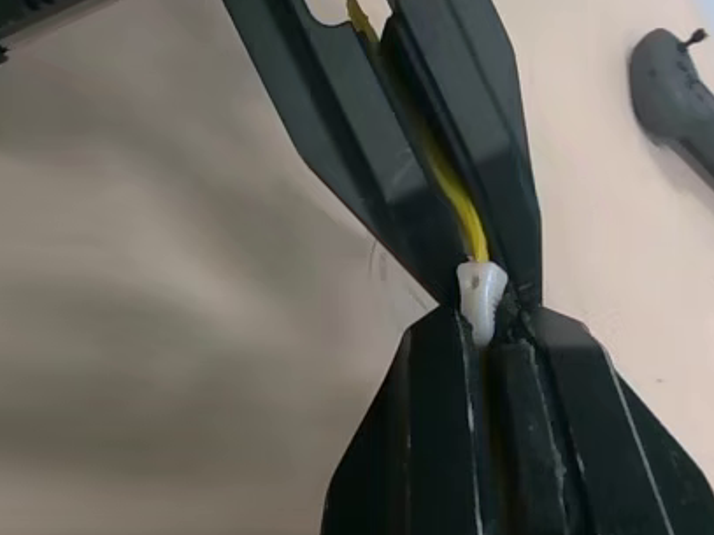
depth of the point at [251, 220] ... 0.19 metres
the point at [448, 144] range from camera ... 0.10 metres
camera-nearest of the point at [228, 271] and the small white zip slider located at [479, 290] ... the small white zip slider located at [479, 290]
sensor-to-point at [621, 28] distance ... 0.49 metres
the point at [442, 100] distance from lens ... 0.10 metres
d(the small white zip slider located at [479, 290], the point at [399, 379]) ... 0.03 metres
